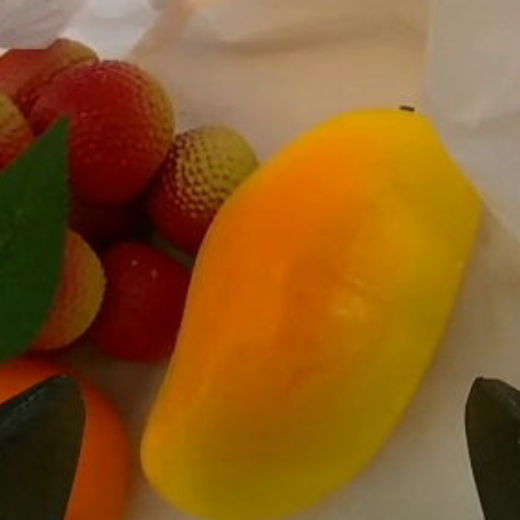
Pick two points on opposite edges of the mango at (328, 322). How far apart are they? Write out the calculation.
True size: about 6.4 cm
Endpoints: (192, 277), (432, 357)
Apparent size = sqrt((432 - 192)^2 + (357 - 277)^2) = 253 px
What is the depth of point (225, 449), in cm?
17.2
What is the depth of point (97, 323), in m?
0.22
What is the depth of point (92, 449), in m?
0.20
